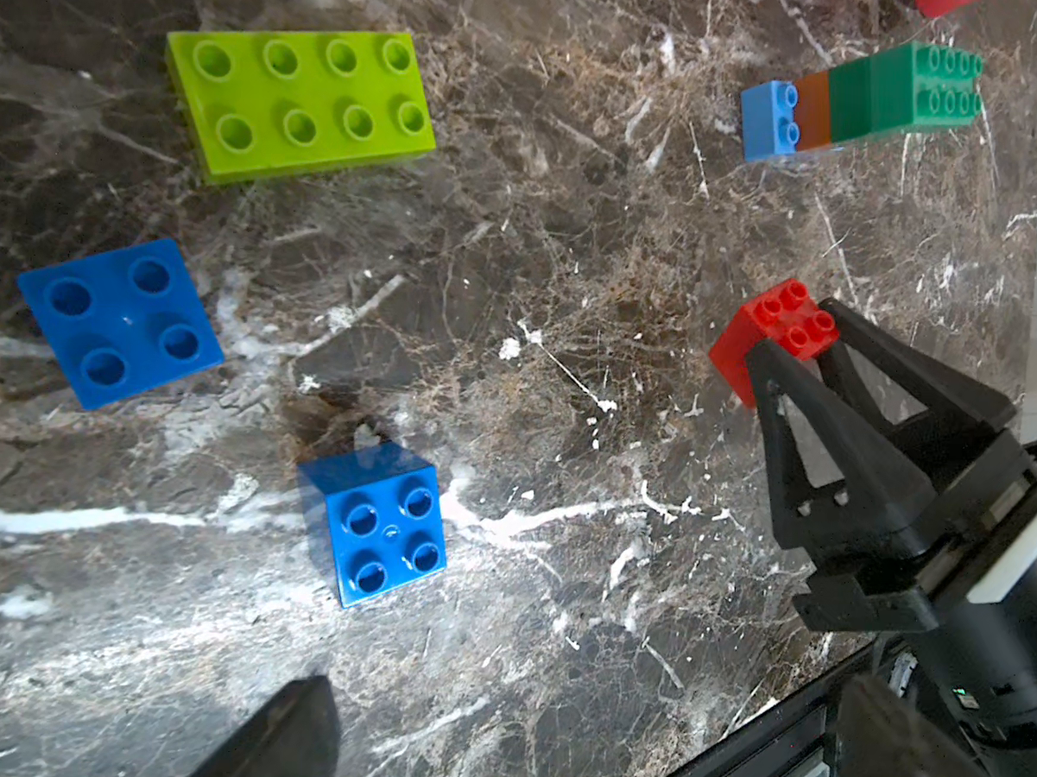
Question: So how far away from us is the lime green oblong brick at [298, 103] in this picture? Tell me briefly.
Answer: Maybe 15.8 cm.

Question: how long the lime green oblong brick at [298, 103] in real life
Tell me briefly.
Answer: Probably 6.4 cm.

